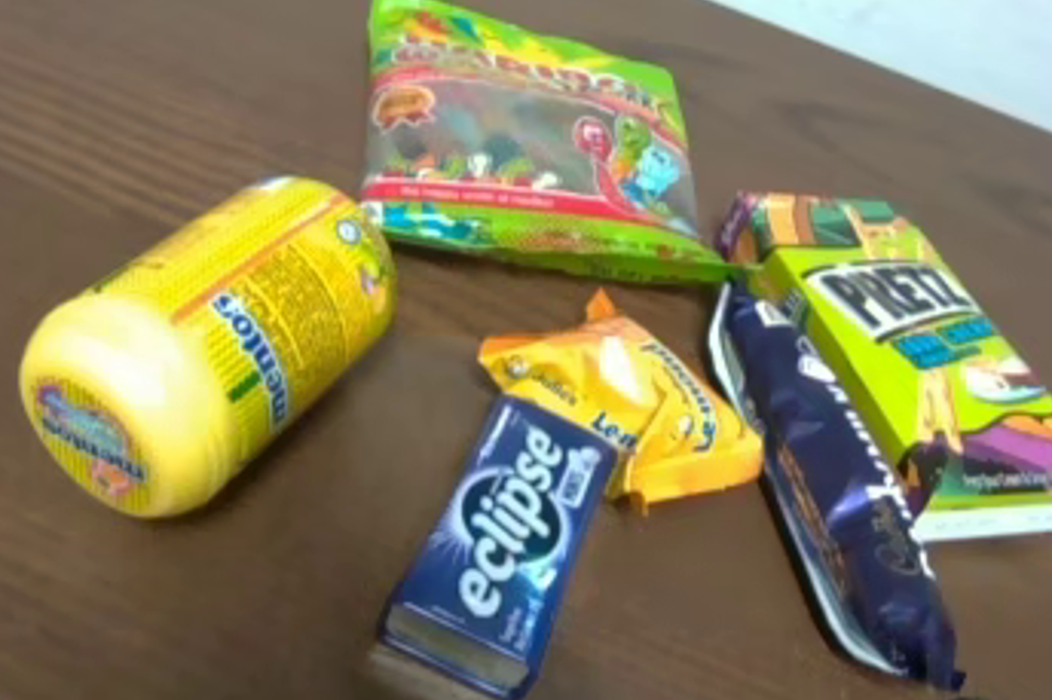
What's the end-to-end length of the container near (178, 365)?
My estimate is 0.099 m.

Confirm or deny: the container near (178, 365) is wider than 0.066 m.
No

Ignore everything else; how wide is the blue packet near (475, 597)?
Roughly 0.034 m.

